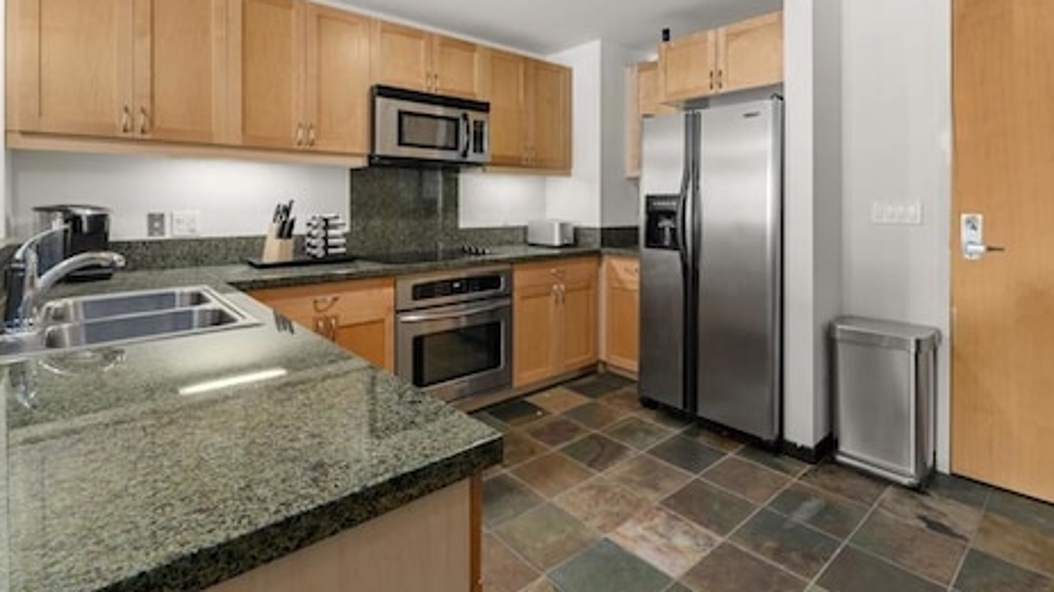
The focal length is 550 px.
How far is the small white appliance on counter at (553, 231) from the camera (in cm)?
380.9
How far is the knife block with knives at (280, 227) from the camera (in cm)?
277.1
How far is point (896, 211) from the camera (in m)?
2.604
